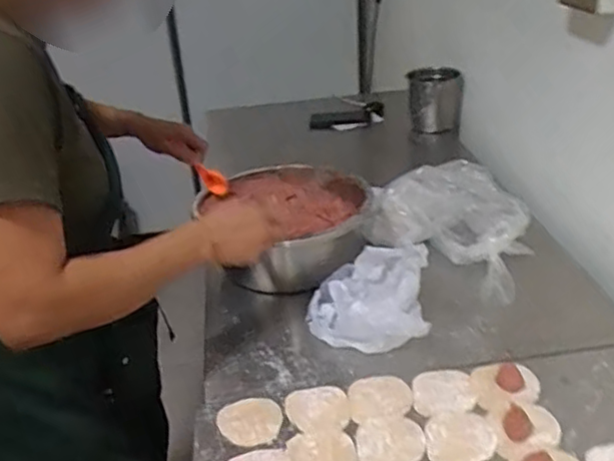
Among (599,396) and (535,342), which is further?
(535,342)

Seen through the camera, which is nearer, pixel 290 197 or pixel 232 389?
pixel 232 389

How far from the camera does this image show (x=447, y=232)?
113.7 centimetres

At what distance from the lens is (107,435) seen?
2.730 ft

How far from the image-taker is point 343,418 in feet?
2.54

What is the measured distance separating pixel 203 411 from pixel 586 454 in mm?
444

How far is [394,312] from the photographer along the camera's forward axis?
2.884 feet

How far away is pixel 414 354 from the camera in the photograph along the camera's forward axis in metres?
0.86

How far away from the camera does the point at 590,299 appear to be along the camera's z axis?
0.91 metres

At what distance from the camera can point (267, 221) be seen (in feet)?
2.72

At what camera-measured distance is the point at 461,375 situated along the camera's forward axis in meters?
0.82

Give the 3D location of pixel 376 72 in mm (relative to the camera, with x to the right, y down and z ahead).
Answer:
(239, -545, 2232)

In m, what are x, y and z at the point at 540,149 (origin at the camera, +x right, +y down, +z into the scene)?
(0.467, -0.161, 1.294)

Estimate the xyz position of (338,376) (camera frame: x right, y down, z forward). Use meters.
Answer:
(0.040, 0.190, 0.842)

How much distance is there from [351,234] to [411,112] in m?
0.70

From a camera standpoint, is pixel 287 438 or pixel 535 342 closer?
pixel 287 438

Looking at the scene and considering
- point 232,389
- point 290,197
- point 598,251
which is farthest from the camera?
point 598,251

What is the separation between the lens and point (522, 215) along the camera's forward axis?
1.04 meters

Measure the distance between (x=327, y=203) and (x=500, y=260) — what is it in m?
0.29

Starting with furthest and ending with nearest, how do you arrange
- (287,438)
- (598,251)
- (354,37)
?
1. (354,37)
2. (598,251)
3. (287,438)

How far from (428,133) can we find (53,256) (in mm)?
1073

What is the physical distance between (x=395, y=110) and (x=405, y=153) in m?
0.12

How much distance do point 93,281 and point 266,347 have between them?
0.29 metres
